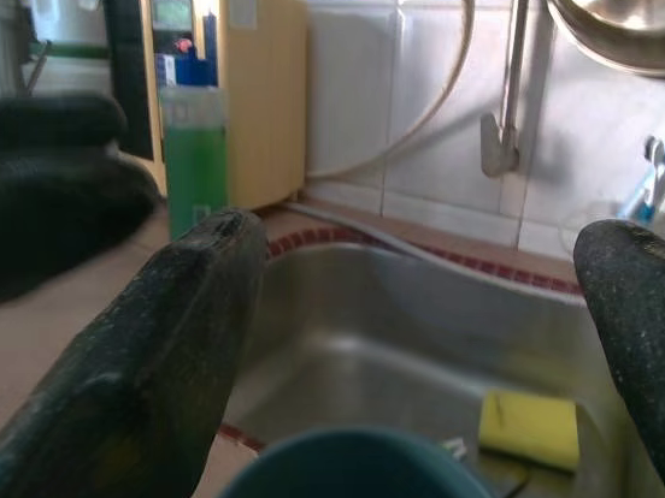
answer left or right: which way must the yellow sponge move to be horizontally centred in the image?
Left
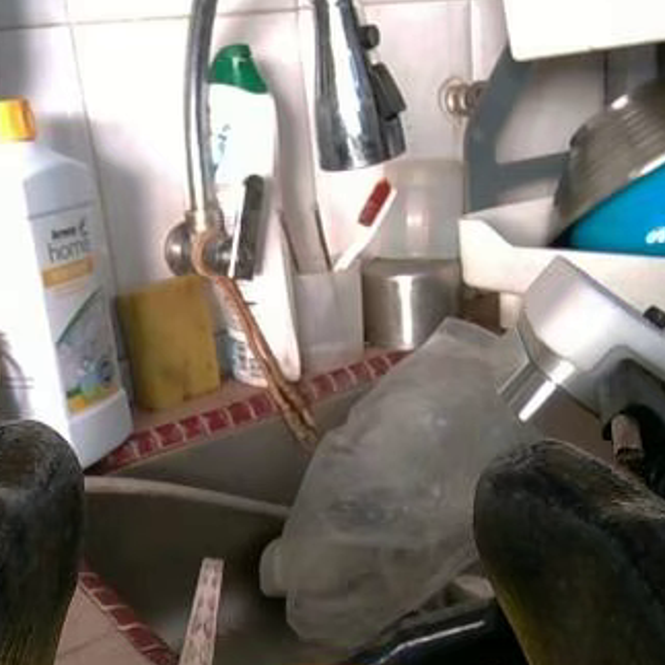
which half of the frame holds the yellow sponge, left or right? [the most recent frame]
Left
